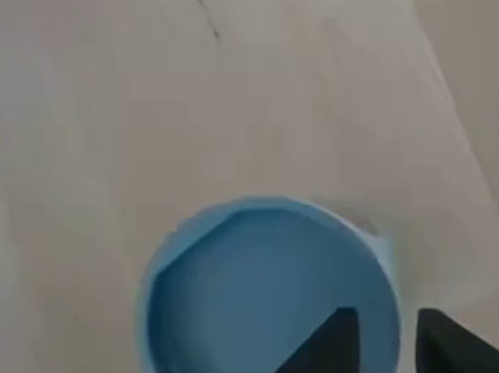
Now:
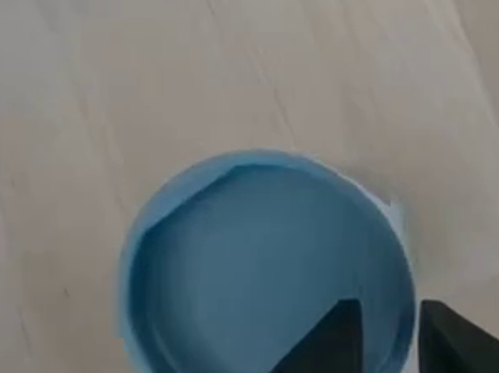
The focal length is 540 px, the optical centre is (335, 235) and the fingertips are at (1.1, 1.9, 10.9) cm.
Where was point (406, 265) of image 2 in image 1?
[393, 293]
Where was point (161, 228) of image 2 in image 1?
[173, 269]
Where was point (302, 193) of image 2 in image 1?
[299, 233]
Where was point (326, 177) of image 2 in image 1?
[320, 218]
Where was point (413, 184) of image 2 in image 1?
[400, 213]
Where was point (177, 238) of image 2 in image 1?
[188, 278]
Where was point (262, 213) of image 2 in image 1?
[265, 251]
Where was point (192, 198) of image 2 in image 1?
[200, 241]
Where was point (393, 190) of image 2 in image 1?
[380, 221]
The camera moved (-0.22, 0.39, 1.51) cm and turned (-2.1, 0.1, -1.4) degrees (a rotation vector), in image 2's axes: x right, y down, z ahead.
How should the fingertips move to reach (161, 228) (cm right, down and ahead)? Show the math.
Match in image 1: (173, 269)
Lens distortion: small
Corrected for the turn = (173, 269) rotated by (2.1, -0.1, 1.4) degrees = (172, 245)
Disparity in y = 245 − 228 = 17 px
Pixels from centre = 245 − 235 = 10 px
Depth = (focal length × move down − pixels from centre × move ahead) ÷ disparity = (540 × 0.39 − 10 × 1.51) ÷ 17 = (210.6 − 15.1) ÷ 17 = 195.5 ÷ 17 = 11.5 cm
Right of the camera = (x − centre x) × depth ÷ focal length = (161 − 335) × 11.5 ÷ 540 = -3.7 cm
Down from the camera = (y − centre y) × depth ÷ focal length = (228 − 235) × 11.5 ÷ 540 = -0.1 cm
From the fingertips = (right, down, depth) − fingertips = (-3.7, -0.1, 11.5) − (1.1, 1.9, 10.9) = (-4.8, -2.0, 0.6) cm
Would closing now pinch that exact spot? maybe
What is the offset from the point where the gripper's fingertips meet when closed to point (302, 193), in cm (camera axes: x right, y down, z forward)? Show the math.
Match in image 1: (299, 233)
Lens distortion: small
Corrected for the turn = (299, 233) rotated by (2.1, -0.1, 1.4) degrees = (298, 212)
Disparity in y = 212 − 193 = 19 px
Pixels from centre = 212 − 235 = -23 px
Depth = (focal length × move down − pixels from centre × move ahead) ÷ disparity = (540 × 0.39 − (-23) × 1.51) ÷ 19 = (210.6 − (-34.73)) ÷ 19 = 245.33 ÷ 19 = 12.9 cm
Right of the camera = (x − centre x) × depth ÷ focal length = (302 − 335) × 12.9 ÷ 540 = -0.8 cm
Down from the camera = (y − centre y) × depth ÷ focal length = (193 − 235) × 12.9 ÷ 540 = -1.0 cm
From the fingertips = (right, down, depth) − fingertips = (-0.8, -1.0, 12.9) − (1.1, 1.9, 10.9) = (-1.9, -2.9, 2.0) cm
Would closing now pinch that exact spot? no
